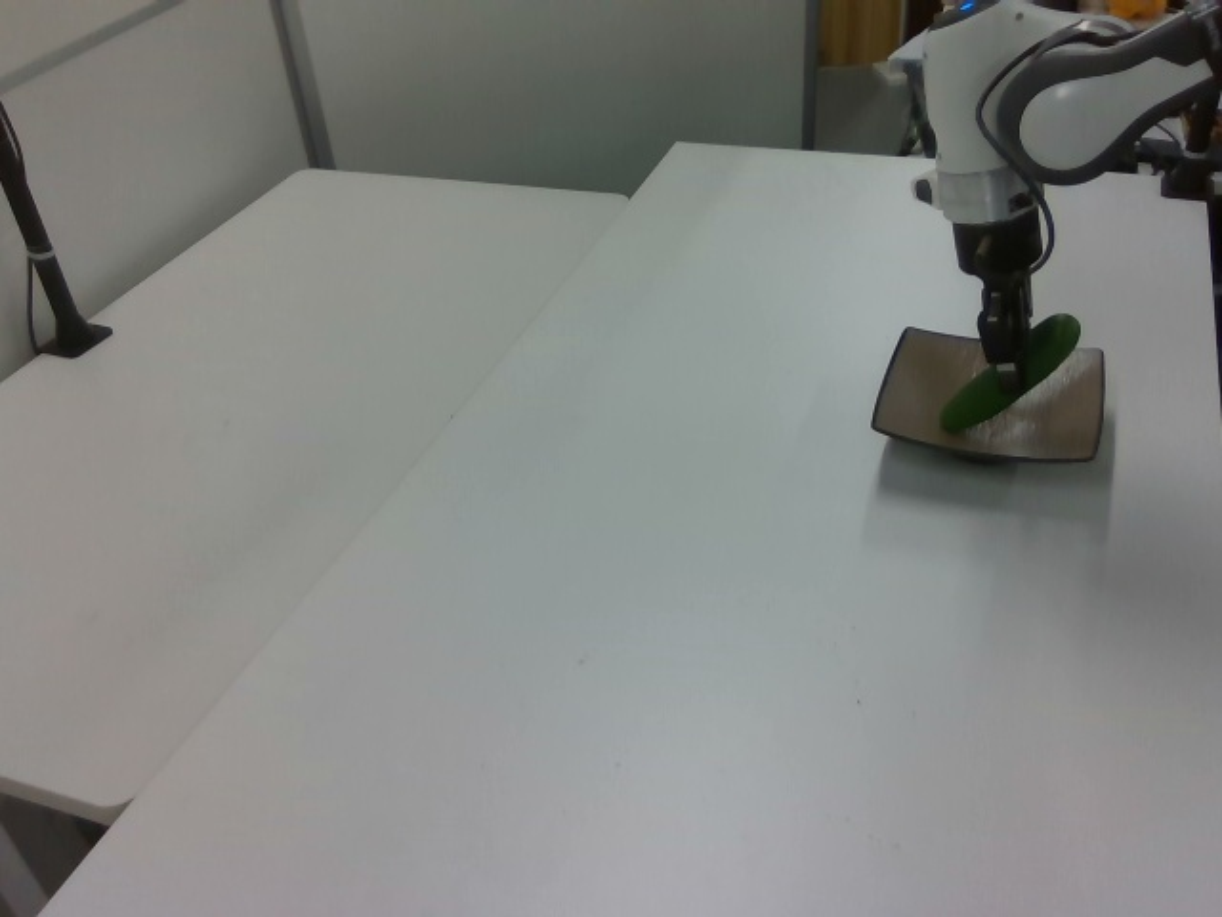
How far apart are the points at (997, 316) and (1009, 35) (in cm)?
24.0
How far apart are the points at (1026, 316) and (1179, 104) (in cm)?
30.2
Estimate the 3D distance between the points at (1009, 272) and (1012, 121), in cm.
18.7
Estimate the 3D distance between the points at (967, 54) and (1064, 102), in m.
0.124
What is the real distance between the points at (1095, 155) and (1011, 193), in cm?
13.3
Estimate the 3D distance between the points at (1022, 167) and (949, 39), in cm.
13.1
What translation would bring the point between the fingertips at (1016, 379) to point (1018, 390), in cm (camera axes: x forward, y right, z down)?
-2.8, -0.8, 1.3
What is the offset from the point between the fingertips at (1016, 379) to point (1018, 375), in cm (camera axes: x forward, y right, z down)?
-3.2, -0.9, -0.2
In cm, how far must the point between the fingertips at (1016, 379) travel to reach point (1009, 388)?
3.3
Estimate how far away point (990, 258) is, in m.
1.050
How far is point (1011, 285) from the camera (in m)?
1.071
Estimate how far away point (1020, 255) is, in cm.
104.6
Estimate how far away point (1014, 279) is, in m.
1.087
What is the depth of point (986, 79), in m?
0.964
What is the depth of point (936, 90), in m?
0.990
